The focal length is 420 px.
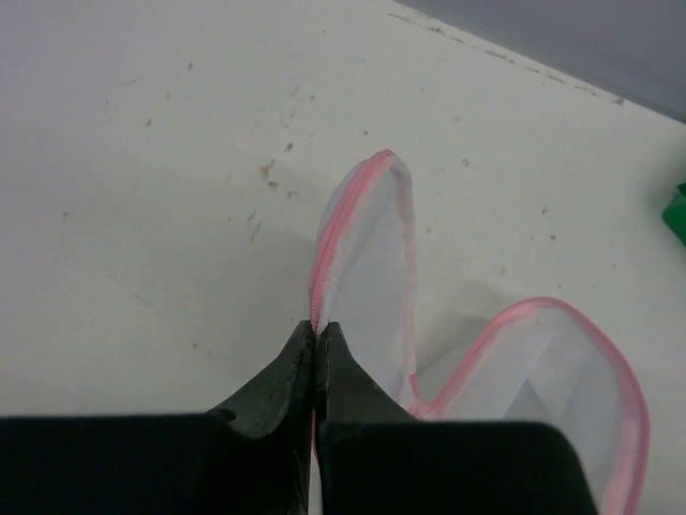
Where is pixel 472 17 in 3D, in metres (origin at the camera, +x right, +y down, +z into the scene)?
(0.133, -0.264, 0.450)

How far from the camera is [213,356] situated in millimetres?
277

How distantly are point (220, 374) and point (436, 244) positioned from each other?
19.7 cm

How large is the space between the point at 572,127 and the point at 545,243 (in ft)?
0.488

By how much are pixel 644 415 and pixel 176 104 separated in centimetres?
46.7

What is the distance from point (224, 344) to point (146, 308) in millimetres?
56

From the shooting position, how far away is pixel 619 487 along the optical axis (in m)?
0.331

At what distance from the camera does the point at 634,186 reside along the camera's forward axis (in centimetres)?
43.9

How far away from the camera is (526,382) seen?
13.15 inches

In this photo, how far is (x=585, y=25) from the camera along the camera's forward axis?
0.447m

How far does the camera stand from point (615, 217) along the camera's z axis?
1.373ft

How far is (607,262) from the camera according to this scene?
398 mm

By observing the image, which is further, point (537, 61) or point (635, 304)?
point (537, 61)

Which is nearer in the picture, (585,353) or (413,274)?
(413,274)

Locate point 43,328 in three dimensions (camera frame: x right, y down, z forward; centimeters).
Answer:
(-18.9, 4.2, 25.4)

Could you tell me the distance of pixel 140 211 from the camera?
0.291 m

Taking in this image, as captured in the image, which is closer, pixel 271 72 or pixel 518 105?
pixel 271 72

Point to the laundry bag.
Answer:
(370, 269)
